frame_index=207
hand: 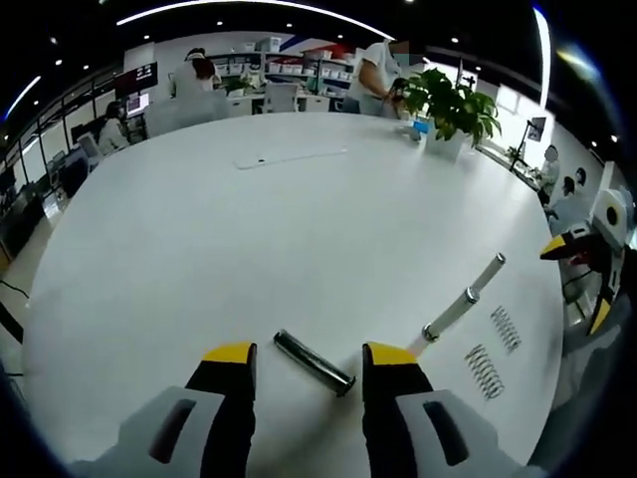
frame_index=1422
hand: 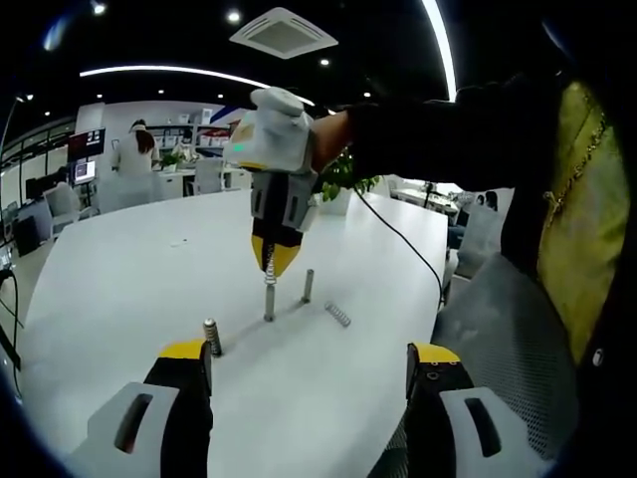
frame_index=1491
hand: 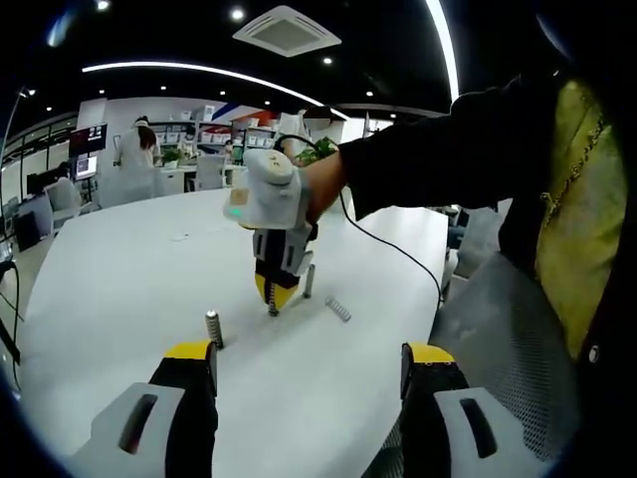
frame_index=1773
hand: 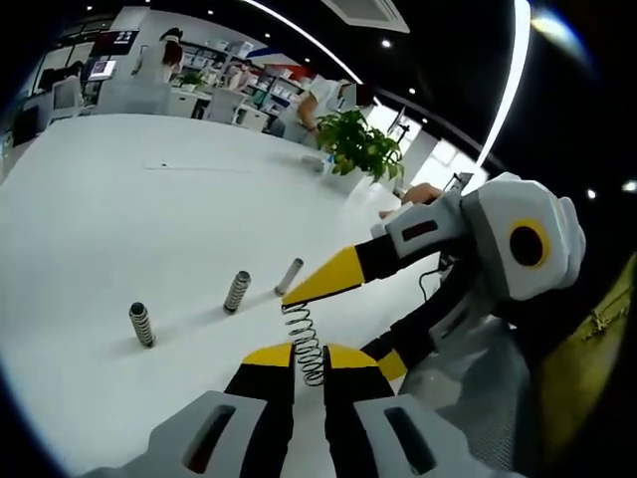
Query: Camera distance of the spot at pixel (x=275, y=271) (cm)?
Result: 29.7 cm from the camera.
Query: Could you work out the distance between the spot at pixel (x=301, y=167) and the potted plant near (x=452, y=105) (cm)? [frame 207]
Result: My estimate is 56.7 cm.
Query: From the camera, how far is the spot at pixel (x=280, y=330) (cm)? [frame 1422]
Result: It's about 27.8 cm away.
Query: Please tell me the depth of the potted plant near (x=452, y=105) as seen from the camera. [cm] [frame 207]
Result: Around 44.1 cm.
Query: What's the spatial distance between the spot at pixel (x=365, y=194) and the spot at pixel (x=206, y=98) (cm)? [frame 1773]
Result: Looks like 263.3 cm.
